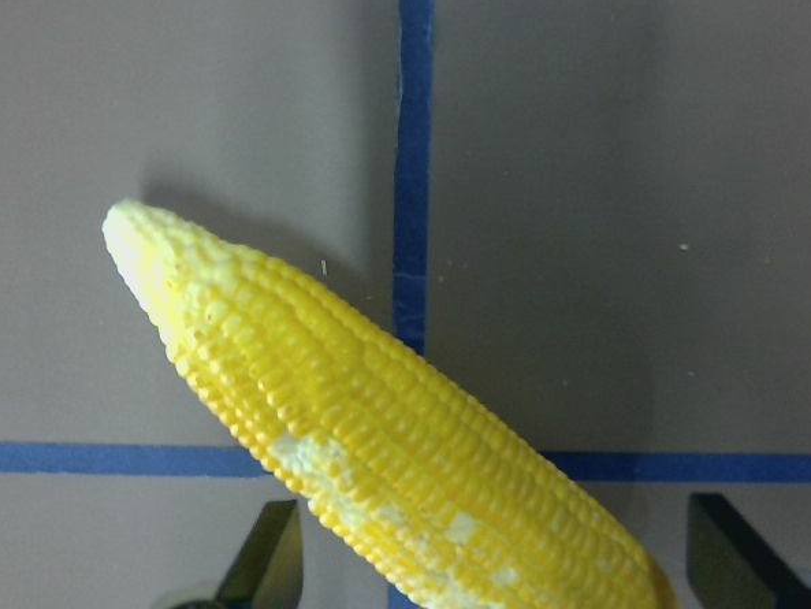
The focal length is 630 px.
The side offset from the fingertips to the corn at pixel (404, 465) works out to 2.1 cm to the left.
